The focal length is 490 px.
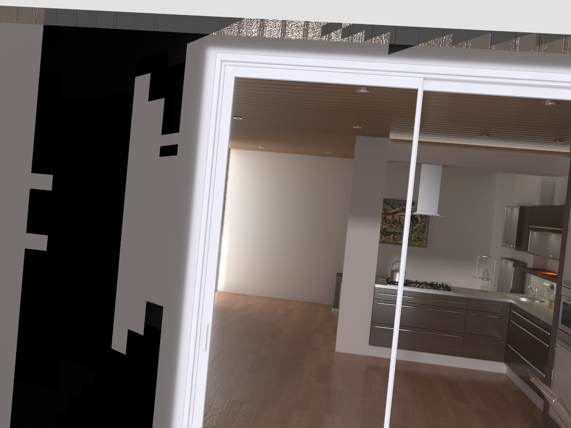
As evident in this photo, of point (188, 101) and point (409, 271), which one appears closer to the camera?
point (188, 101)

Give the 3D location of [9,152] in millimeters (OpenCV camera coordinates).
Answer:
(-1649, -364, 2951)

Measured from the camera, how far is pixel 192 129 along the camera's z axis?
281 centimetres

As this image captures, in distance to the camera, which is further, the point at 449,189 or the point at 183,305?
the point at 449,189

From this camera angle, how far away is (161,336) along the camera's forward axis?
2849mm

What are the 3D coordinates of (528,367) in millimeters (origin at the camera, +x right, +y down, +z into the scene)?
(2521, 1595, 5134)

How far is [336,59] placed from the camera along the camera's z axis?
2.71 metres

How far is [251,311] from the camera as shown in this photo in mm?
7946

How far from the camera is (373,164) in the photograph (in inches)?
240

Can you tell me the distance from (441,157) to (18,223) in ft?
15.4

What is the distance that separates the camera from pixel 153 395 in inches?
113

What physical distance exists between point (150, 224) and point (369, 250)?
375 centimetres

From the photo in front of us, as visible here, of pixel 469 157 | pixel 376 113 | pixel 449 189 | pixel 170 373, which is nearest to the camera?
pixel 170 373

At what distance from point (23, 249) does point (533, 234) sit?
5502 mm

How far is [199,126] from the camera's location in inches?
111

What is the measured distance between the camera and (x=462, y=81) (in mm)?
2681

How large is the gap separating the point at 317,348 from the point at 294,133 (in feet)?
9.08

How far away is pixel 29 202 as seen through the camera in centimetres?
294

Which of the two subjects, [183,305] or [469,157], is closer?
[183,305]

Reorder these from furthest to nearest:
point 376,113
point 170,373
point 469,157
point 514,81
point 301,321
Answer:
point 301,321, point 469,157, point 376,113, point 170,373, point 514,81

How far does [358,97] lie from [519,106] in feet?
4.05

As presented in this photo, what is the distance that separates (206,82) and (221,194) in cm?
64

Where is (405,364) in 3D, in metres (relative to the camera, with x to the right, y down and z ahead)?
(1.43, 1.80, 5.90)
